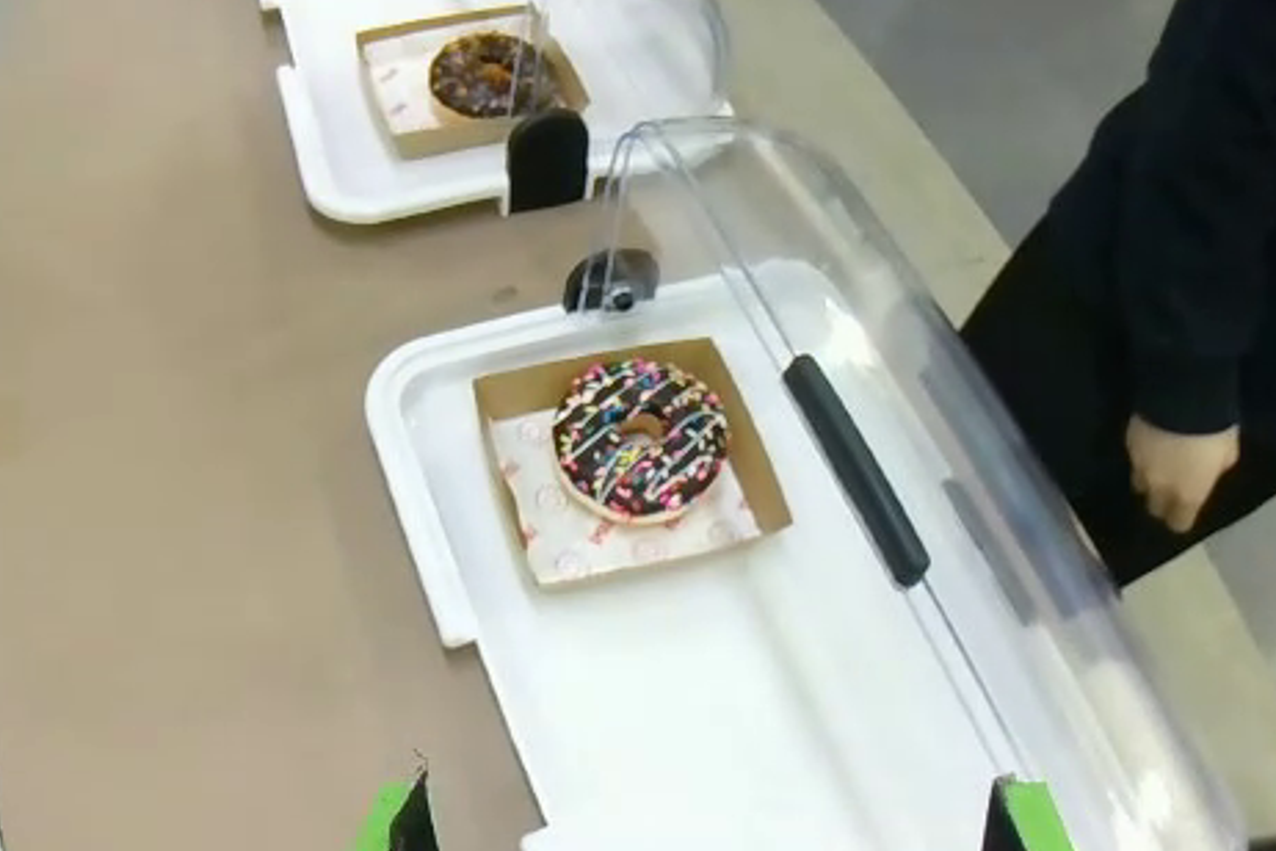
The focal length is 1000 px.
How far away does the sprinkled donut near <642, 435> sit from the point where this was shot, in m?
Approx. 0.538 metres.
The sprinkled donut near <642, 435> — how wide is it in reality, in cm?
Approx. 8.8 centimetres.
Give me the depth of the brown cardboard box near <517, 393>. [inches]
Approx. 21.3 inches.
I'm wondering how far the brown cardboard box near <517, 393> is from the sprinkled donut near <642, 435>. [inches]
Approx. 2.9 inches.
